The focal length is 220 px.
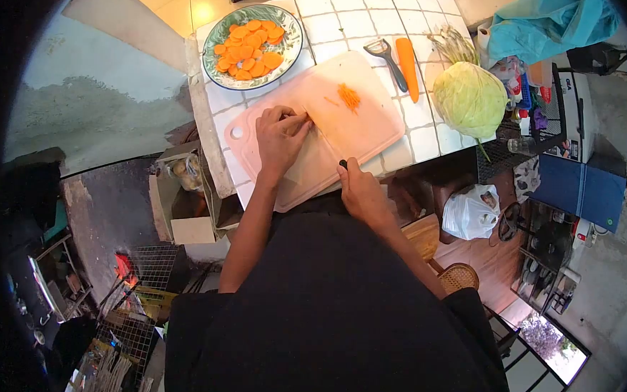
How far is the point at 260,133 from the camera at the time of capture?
40.3 centimetres

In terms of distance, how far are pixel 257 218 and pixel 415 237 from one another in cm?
103.0

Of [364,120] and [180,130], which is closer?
[364,120]

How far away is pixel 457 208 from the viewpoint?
3.342 feet

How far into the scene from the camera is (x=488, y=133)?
0.376 m

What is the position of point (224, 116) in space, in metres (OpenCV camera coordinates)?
(-0.193, -0.169, 0.423)

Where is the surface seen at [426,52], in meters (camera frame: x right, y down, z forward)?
(0.275, -0.373, 0.418)

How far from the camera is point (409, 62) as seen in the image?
397mm

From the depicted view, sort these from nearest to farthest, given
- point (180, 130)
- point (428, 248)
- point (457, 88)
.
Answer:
point (457, 88) < point (180, 130) < point (428, 248)

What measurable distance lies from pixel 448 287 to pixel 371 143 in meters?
0.978

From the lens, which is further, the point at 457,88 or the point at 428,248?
the point at 428,248

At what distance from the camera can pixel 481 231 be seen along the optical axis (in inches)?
37.02

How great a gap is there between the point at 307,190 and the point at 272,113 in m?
0.177

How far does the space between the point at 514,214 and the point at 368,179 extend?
2590mm

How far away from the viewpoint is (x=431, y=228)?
44.36 inches

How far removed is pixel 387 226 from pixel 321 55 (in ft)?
1.249

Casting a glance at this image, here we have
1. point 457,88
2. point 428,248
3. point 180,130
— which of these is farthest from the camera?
point 428,248

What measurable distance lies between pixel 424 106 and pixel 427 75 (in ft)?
0.293

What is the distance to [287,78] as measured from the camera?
41.4 centimetres

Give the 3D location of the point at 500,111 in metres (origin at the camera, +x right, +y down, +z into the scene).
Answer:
(0.415, -0.198, 0.337)

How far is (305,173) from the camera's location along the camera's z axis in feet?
1.530

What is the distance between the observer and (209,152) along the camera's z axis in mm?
447

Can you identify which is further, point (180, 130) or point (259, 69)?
point (180, 130)
